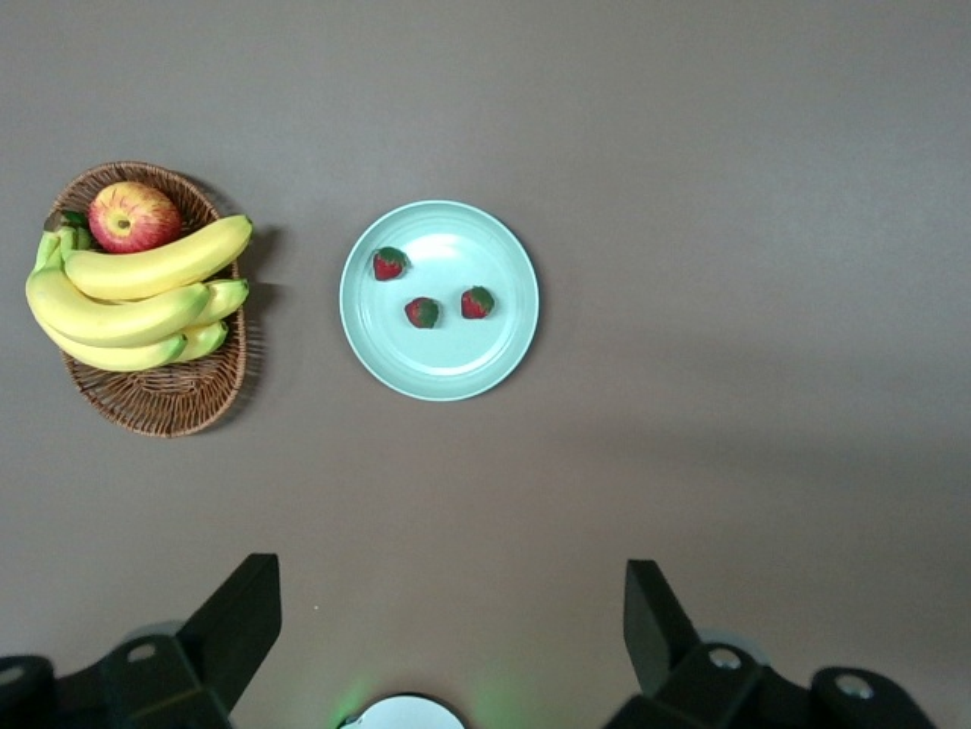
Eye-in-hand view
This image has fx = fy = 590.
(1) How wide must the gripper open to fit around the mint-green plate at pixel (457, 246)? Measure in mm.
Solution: 197
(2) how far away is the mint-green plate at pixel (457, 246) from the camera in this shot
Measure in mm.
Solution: 588
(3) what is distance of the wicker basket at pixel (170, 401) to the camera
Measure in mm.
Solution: 637
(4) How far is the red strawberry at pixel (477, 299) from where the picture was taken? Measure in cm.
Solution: 56.8
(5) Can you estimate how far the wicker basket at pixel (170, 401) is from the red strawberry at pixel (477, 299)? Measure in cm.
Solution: 35.8
